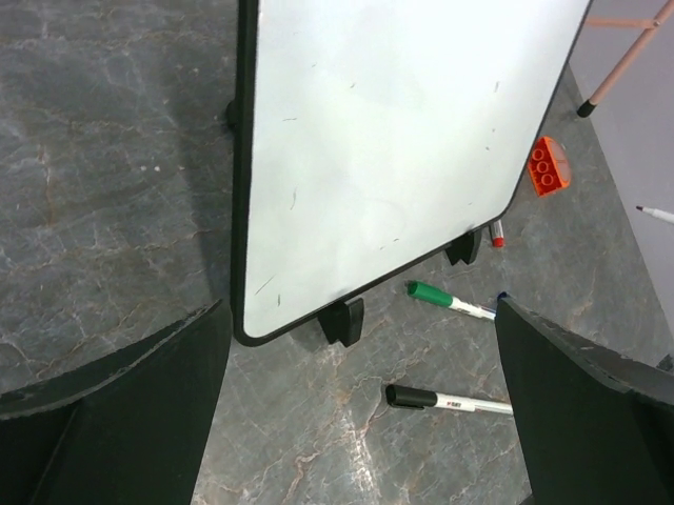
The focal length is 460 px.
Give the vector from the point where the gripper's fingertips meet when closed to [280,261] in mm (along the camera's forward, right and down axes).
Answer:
(74, -36, -15)

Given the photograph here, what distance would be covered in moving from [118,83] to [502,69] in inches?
8.97

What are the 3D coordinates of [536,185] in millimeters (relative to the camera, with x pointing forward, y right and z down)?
(525, 237, -80)

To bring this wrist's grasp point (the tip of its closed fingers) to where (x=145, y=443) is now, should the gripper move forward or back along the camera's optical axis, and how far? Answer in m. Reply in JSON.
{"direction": "back", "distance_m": 0.054}

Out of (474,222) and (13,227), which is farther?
(474,222)

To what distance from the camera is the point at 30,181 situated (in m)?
0.223

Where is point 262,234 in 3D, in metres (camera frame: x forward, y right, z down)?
(0.204, -0.032, -0.008)

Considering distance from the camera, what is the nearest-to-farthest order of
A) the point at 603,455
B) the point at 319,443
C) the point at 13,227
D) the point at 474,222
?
the point at 603,455, the point at 13,227, the point at 319,443, the point at 474,222

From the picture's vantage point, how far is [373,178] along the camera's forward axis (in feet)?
0.794

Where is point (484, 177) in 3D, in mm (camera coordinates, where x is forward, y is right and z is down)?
(343, 114, -58)

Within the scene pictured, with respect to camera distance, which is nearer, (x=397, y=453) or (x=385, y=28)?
(x=385, y=28)

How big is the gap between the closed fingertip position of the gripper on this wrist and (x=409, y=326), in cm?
19.8

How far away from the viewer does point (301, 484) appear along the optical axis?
0.255m

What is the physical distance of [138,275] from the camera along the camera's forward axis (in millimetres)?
239

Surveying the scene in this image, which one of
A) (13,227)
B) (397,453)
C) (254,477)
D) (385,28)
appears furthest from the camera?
(397,453)

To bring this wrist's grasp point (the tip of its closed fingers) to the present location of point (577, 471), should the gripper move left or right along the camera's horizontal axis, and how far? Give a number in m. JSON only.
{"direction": "right", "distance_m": 0.040}

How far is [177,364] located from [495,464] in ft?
1.060

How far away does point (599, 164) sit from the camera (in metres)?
0.681

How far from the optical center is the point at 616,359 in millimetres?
92

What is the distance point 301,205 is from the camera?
21.3 centimetres

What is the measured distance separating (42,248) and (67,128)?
0.065m

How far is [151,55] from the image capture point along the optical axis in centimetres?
28.0

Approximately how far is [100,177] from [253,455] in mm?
165

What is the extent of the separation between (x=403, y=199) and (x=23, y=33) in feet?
0.710

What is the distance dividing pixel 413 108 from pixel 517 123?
0.468 ft

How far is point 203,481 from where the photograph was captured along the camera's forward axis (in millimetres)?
227

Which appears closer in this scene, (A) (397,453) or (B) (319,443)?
(B) (319,443)
